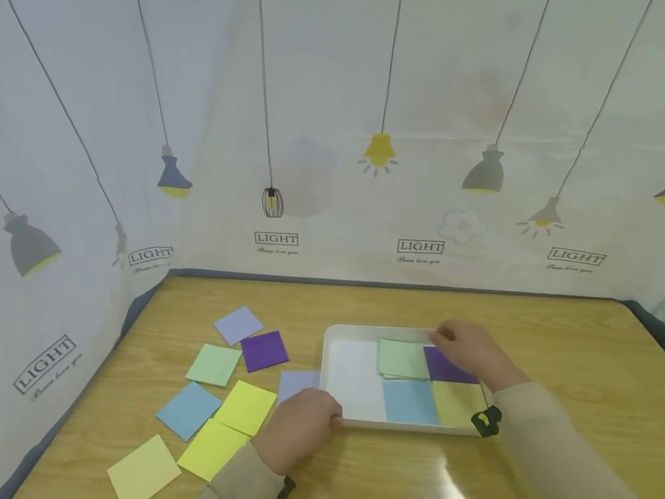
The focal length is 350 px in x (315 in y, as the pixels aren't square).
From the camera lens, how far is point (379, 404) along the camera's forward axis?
56.0 cm

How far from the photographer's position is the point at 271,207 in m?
0.672

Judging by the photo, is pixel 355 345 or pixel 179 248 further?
pixel 179 248

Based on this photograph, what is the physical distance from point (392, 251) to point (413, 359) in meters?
0.233

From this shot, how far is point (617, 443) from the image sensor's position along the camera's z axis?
0.502m

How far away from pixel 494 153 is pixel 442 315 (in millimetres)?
349

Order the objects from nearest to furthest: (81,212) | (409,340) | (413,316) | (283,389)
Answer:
(81,212) → (283,389) → (409,340) → (413,316)

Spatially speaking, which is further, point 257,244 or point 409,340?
point 257,244

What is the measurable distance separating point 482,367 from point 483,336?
5.6 cm

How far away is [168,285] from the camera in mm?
781

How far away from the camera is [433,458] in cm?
49.5

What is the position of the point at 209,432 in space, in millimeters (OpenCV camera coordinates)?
(-185, 303, 509)

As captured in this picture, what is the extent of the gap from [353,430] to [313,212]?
16.43 inches

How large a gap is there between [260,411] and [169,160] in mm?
482

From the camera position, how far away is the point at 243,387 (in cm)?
56.9

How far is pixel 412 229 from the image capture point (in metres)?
0.690

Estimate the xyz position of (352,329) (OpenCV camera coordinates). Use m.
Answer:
(0.036, 0.159, 0.622)

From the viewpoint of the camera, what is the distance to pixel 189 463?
1.558 feet

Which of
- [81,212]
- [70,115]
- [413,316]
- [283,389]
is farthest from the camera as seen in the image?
[413,316]

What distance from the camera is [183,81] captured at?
1.698 ft

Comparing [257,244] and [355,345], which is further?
[257,244]

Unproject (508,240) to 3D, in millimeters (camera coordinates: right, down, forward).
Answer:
(339, -19, 692)

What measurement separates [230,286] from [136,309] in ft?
0.651
